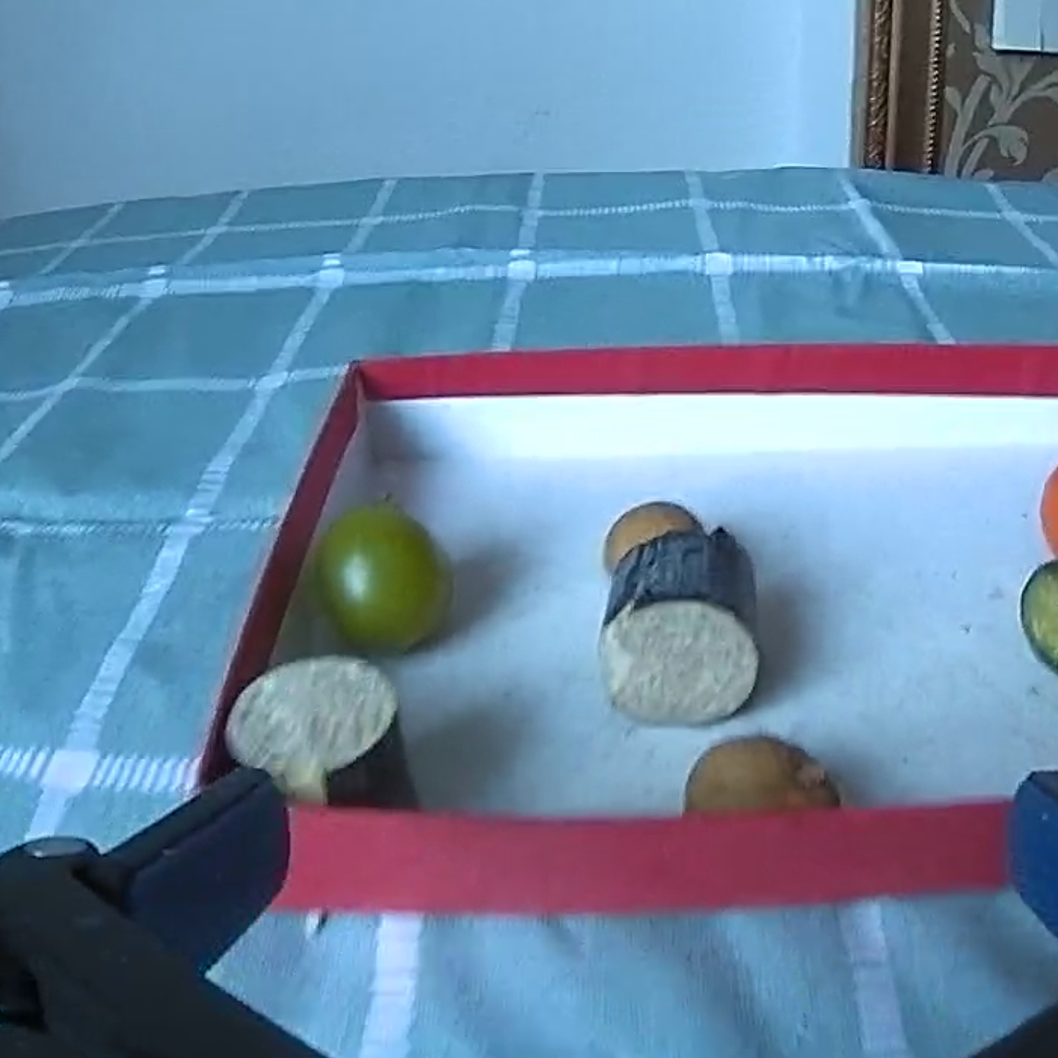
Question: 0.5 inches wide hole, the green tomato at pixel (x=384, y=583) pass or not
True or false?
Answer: false

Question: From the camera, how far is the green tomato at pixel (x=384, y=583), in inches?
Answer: It's 10.1 inches away.

